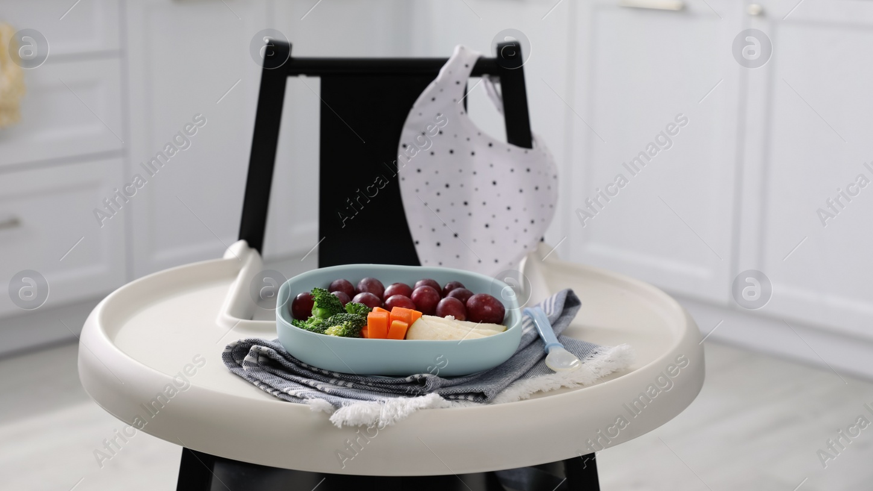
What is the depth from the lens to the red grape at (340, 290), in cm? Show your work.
Edges: (331, 282), (351, 300)
True size across the view ≈ 2.8 cm
Size in the image = √((351 − 331)² + (300 − 282)²) = 27 px
Focal length ≈ 2170 px
Depth = focal length × true size / size in the image = 2170 × 2.8 / 27 = 225.0 cm
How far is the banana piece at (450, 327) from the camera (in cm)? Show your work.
Edges: (410, 326), (506, 329)
True size across the view ≈ 9.5 cm
Size in the image = √((506 − 410)² + (329 − 326)²) = 96 px
Depth = focal length × true size / size in the image = 2170 × 9.5 / 96 = 214.7 cm
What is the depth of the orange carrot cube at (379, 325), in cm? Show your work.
Edges: (377, 308), (377, 338)
True size across the view ≈ 3.0 cm
Size in the image = 338 − 308 = 30 px
Depth = focal length × true size / size in the image = 2170 × 3.0 / 30 = 217.0 cm
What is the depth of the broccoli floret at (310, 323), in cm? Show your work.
Edges: (292, 324), (322, 331)
True size across the view ≈ 3.0 cm
Size in the image = √((322 − 292)² + (331 − 324)²) = 31 px
Depth = focal length × true size / size in the image = 2170 × 3.0 / 31 = 210.0 cm
